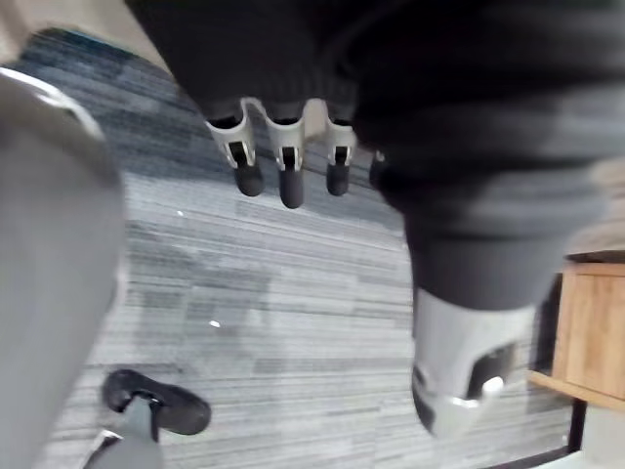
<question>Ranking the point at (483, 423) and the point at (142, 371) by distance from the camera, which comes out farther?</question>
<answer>point at (483, 423)</answer>
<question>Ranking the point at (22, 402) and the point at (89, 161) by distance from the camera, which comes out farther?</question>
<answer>point at (89, 161)</answer>
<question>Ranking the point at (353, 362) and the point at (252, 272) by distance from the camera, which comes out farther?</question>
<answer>point at (353, 362)</answer>
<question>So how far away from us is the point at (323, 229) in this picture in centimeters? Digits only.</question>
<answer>68.8</answer>
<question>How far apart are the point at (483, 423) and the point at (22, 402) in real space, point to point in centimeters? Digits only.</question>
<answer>114.8</answer>
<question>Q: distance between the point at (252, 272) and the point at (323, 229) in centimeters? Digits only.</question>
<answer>19.3</answer>
